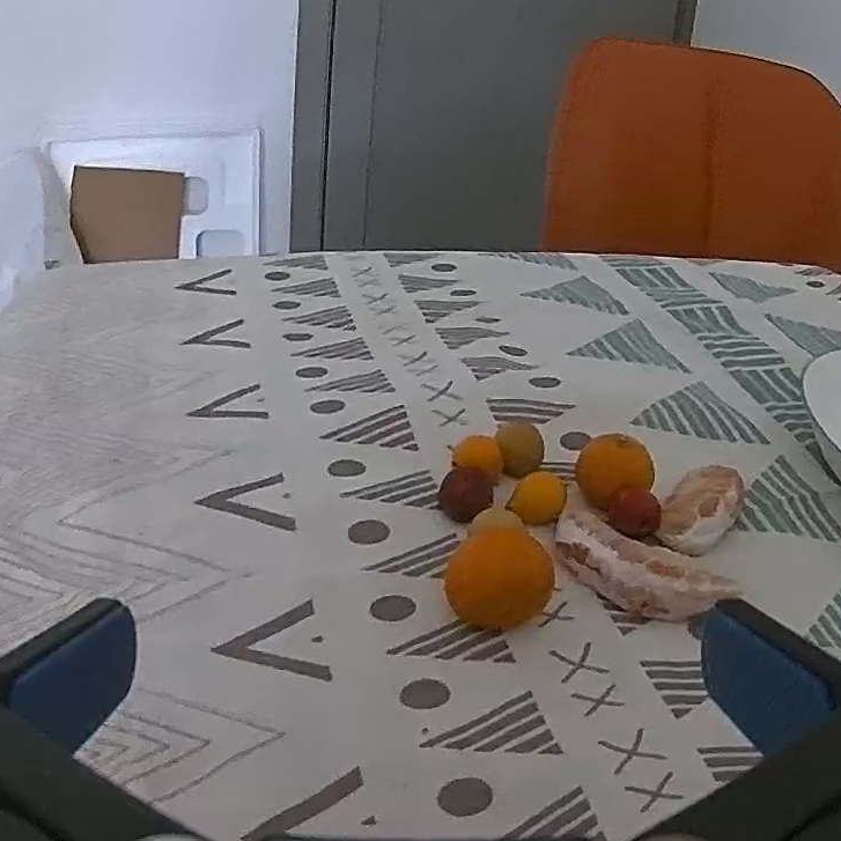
If this photo were rotated 180 degrees, would the patterned cloth near (248, 441) end up right of centre? Answer in JSON.
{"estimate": "yes"}

Where would the patterned cloth near (248, 441) land, bottom or top, once the image is given a quarter-turn clockwise? Answer in JSON.
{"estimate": "top"}

